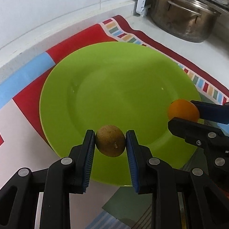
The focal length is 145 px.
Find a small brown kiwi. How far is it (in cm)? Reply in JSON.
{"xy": [109, 144], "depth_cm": 10.6}
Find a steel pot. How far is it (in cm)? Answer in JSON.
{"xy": [180, 13], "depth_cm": 26.1}
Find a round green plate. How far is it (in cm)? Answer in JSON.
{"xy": [112, 78], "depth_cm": 20.9}
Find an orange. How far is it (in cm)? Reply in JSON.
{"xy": [182, 110], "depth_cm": 12.7}
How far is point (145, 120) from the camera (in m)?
0.175
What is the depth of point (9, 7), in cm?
13.3
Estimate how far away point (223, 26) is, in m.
0.347
